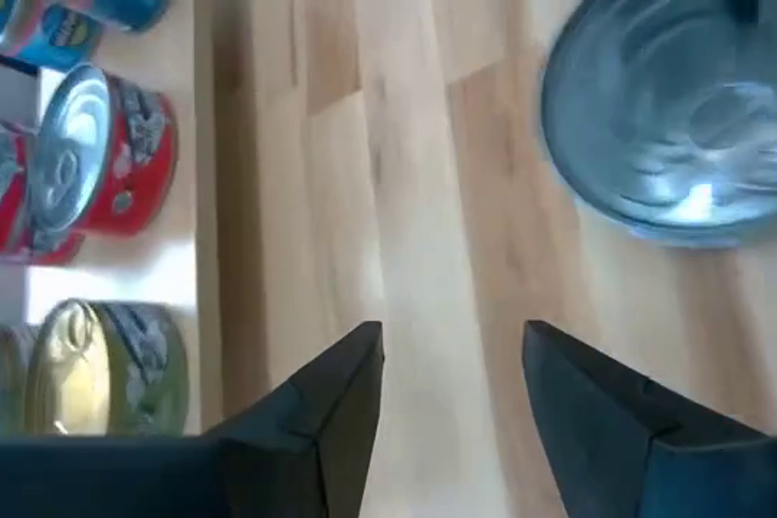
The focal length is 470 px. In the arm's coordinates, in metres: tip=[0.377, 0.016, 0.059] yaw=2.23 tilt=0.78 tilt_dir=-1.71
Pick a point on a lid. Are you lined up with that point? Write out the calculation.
Lid: at (72, 138)
Spot straight below the gripper: (557, 344)
Gap right in the image ≈ -0.209 m
Gap up in the image ≈ 0.102 m
Image right, in the arm's axes = (cos(yaw), sin(yaw)) = (cos(2.23), sin(2.23)) = (-0.612, 0.790)
Image up, in the arm's axes = (-sin(yaw), cos(yaw)) = (-0.790, -0.612)
Move = gap right × image right + gap up × image up = -0.209 × (-0.612, 0.790) + 0.102 × (-0.790, -0.612) = (0.047, -0.228) m
Goal = tip + move = (0.377, 0.016) + (0.047, -0.228) = (0.424, -0.212) m
Length of the move = √(0.047² + (-0.228)²) = 0.233 m
Lined up (within 0.02 m)? 0.233 ≥ 0.02, so no
